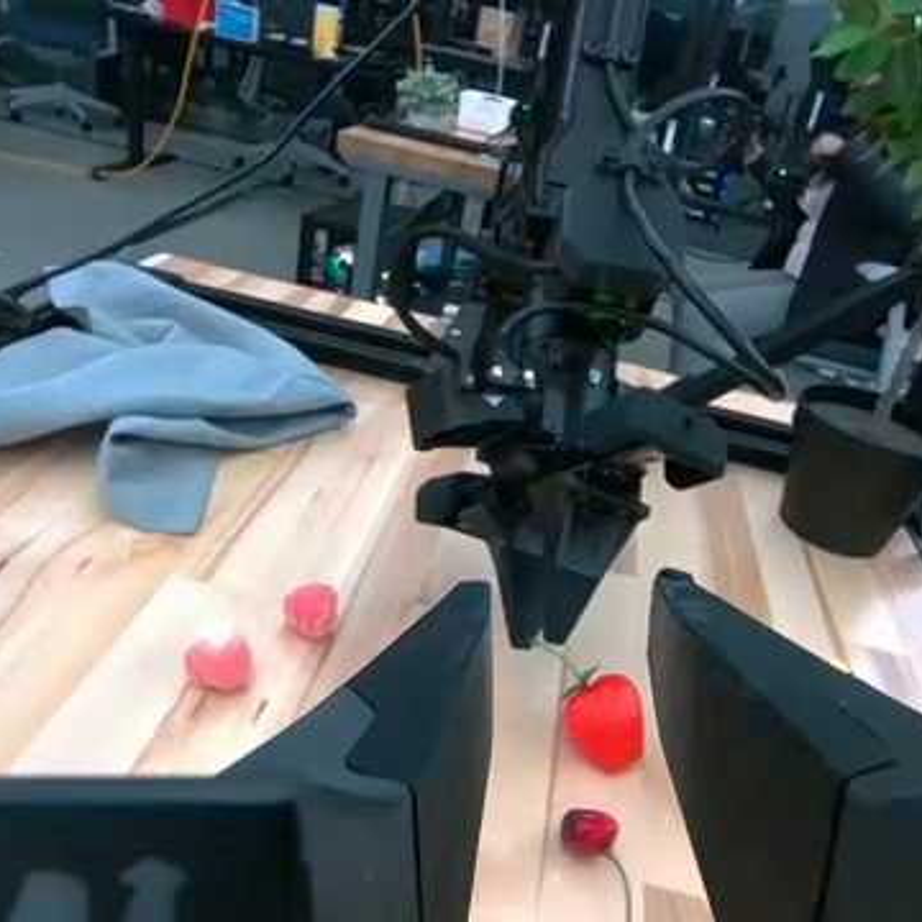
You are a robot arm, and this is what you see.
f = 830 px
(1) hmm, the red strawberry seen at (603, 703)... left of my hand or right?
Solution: Right.
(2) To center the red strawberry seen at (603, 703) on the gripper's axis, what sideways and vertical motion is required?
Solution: 43 mm right / 184 mm down.
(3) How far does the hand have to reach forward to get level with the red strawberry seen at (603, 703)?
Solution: 237 mm.
